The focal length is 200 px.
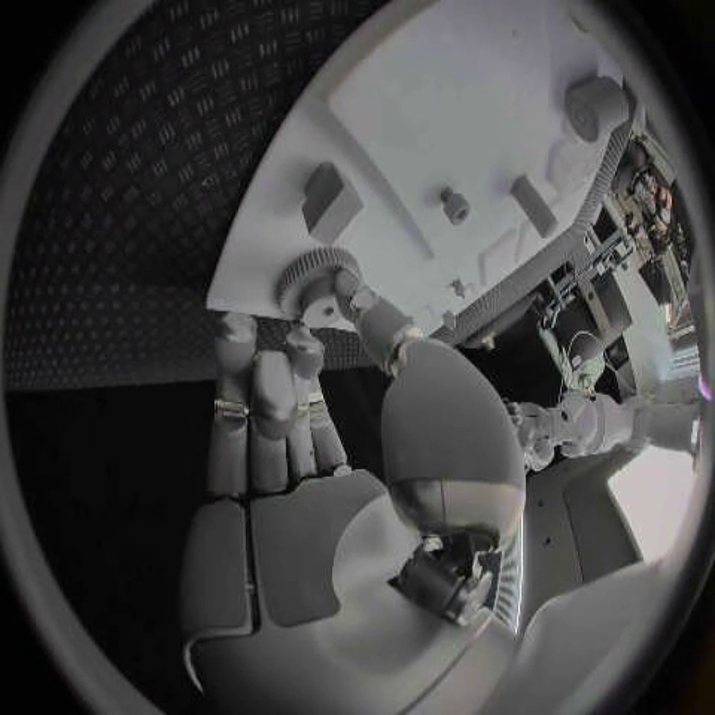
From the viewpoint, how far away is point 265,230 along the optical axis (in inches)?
3.44

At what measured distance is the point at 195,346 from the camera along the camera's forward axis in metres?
0.133

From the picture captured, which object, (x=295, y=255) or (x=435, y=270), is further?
(x=435, y=270)

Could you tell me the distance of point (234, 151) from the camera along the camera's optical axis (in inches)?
2.19

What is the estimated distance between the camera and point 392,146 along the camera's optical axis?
63 mm

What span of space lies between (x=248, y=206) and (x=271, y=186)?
0.042 feet

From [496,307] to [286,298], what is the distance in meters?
0.602

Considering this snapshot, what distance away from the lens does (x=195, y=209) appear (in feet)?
0.212

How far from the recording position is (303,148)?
2.47 inches

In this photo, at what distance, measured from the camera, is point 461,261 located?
0.190 metres

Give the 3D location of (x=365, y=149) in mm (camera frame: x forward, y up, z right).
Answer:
(61, 64, 5)

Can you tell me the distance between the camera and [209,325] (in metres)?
0.125

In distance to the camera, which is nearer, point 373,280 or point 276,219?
point 276,219

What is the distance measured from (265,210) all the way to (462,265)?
0.684 ft

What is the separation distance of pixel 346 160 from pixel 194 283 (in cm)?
9.9

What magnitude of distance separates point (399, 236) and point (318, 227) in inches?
3.18

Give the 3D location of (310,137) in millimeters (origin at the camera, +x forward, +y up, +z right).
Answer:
(60, 70, -16)

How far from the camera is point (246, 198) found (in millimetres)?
70

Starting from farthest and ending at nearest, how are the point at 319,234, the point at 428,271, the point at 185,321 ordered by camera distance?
the point at 428,271, the point at 185,321, the point at 319,234

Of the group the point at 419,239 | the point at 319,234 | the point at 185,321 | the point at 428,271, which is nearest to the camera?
the point at 319,234

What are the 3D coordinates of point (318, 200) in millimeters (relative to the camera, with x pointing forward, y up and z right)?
(69, 49, -13)

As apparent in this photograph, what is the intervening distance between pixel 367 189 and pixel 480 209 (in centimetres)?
8.7
